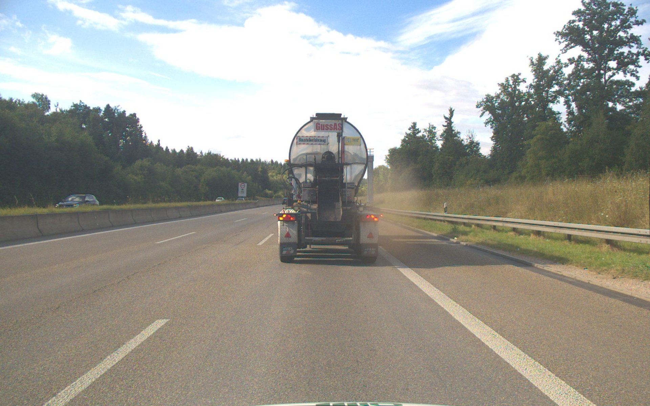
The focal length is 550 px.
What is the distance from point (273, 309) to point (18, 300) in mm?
3785

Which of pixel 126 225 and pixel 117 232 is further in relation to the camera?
pixel 126 225

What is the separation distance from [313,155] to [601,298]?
7288 mm

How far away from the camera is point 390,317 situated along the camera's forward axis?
727 centimetres

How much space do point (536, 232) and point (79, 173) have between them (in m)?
69.1

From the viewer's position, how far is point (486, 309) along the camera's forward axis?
7.78 m

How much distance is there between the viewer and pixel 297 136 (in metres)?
13.5

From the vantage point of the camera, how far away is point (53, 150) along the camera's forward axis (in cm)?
6149

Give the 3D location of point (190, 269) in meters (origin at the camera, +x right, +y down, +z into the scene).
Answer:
(-3.05, 1.45, 11.89)

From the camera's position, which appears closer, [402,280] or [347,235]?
[402,280]

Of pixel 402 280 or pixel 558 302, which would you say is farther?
pixel 402 280

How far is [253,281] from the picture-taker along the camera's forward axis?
10.3m

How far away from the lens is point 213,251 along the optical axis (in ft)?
52.7

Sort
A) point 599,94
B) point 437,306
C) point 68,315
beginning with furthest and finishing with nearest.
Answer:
point 599,94
point 437,306
point 68,315

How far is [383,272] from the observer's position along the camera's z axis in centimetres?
1185

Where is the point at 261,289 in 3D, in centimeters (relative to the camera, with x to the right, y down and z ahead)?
(-118, 148, 939)

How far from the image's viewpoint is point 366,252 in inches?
510

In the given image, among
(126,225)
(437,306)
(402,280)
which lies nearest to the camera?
(437,306)

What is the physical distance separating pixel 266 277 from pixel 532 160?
7196cm

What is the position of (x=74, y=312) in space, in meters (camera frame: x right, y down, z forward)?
(-3.40, 1.43, 7.26)

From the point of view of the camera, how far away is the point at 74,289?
9109 millimetres

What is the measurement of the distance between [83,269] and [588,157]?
225ft

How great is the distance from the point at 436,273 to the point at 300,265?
318 centimetres
